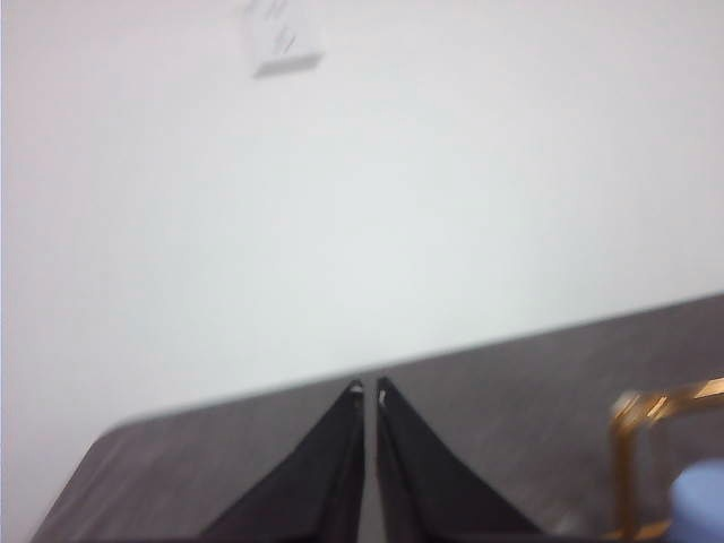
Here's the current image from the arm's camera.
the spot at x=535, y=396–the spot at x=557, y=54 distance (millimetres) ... 484
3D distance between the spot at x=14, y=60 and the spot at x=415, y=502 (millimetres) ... 820
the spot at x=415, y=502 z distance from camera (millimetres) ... 74
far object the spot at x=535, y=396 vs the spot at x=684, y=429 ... spot at x=535, y=396
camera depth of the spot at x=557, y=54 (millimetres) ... 744
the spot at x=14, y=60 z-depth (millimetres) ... 669
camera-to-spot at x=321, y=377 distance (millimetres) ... 798
